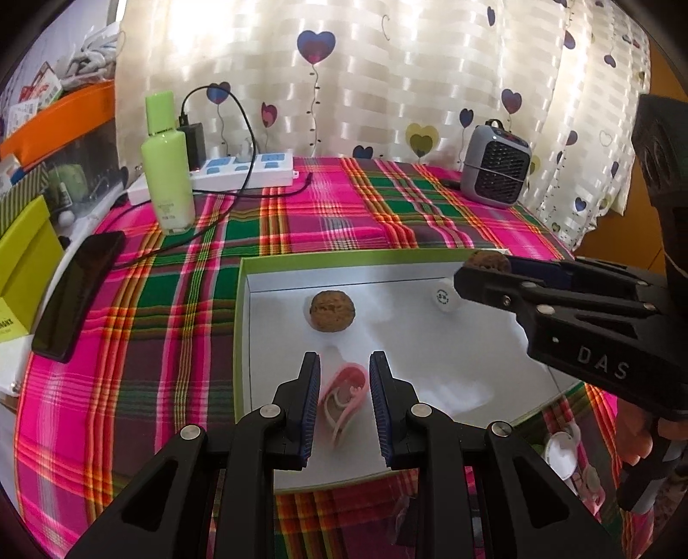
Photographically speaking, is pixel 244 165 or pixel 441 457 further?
pixel 244 165

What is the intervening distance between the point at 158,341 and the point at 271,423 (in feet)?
0.47

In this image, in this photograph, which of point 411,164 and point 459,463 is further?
point 411,164

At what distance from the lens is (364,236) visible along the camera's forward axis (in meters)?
0.26

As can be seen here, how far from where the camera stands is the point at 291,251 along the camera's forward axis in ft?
0.78

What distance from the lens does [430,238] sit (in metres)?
0.28

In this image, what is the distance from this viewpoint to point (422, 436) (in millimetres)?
70

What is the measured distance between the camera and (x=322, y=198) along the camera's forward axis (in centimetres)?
31.5

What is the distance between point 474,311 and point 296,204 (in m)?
0.22

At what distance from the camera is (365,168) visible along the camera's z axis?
40.7 centimetres

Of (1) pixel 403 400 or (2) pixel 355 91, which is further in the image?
(2) pixel 355 91

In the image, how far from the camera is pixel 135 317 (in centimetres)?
16.6

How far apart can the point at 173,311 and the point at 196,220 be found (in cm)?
13.4

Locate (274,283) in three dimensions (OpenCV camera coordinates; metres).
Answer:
(-0.052, -0.007, 0.194)

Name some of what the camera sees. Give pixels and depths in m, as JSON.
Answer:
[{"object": "pink clip", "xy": [345, 397], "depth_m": 0.138}, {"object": "white ball", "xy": [443, 296], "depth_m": 0.199}]

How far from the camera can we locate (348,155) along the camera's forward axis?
0.44m

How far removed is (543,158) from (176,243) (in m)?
0.81

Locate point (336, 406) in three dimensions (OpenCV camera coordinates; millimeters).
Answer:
(-4, 62, 135)
